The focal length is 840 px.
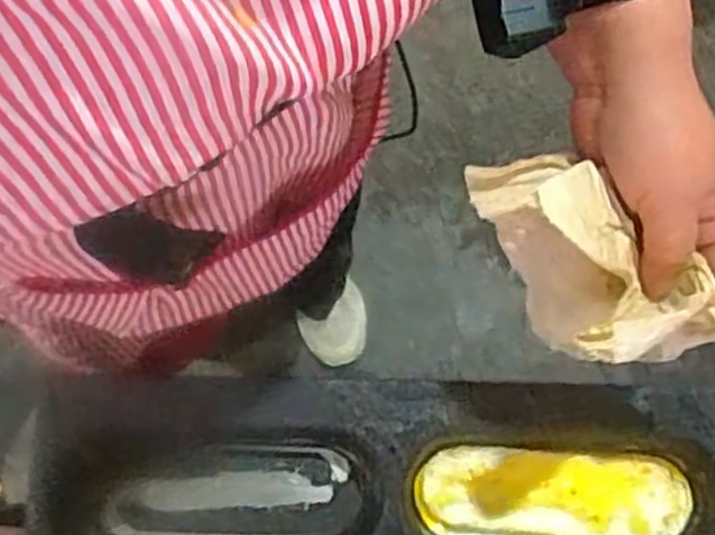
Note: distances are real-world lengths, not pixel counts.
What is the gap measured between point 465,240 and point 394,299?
6.35 inches

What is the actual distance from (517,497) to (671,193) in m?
0.219

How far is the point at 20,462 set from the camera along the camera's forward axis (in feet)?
3.209

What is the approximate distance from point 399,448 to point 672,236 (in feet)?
0.635

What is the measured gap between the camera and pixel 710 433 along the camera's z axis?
489 millimetres

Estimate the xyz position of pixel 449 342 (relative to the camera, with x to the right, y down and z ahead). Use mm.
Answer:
(140, 114, 1280)

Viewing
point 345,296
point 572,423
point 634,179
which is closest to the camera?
point 634,179

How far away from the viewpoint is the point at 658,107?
36.4 cm

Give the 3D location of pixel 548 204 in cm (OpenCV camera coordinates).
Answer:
(8.2, -2.7, 36.0)

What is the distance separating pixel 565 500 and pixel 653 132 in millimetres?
233

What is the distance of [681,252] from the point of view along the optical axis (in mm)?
378

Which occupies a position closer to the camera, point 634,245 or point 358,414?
point 634,245

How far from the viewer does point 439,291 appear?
51.91 inches

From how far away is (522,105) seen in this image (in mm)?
1329

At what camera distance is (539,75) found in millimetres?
1322

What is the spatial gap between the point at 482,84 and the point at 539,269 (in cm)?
98.5

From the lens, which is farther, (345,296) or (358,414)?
(345,296)

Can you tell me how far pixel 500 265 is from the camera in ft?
4.387

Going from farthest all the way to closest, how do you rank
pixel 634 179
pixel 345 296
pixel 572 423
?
pixel 345 296 > pixel 572 423 > pixel 634 179

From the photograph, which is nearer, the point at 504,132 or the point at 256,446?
the point at 256,446

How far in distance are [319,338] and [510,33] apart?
911 mm

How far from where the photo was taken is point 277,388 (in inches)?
20.68

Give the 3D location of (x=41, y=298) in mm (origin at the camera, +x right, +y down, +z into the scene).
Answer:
(-150, 15, 400)
